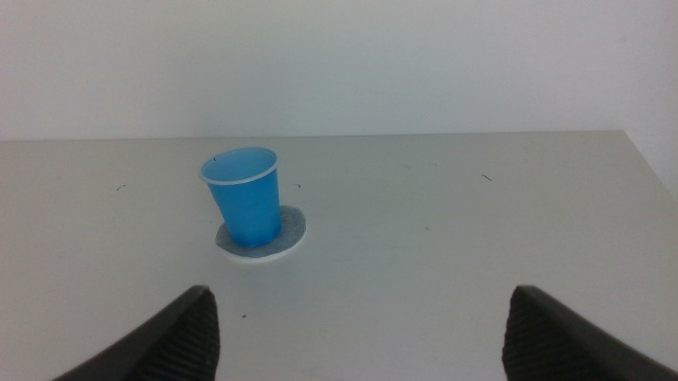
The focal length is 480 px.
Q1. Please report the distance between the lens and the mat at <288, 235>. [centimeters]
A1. Looks like 45.6 centimeters.

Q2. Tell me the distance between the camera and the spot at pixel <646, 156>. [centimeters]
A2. I'd say 59.7 centimeters.

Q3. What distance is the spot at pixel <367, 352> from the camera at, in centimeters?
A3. Its depth is about 32.8 centimeters.

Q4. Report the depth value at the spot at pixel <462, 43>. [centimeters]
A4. About 56.6 centimeters from the camera.

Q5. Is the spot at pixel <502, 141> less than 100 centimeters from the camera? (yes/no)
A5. yes

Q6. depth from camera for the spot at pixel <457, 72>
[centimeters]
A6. About 58.5 centimeters from the camera.

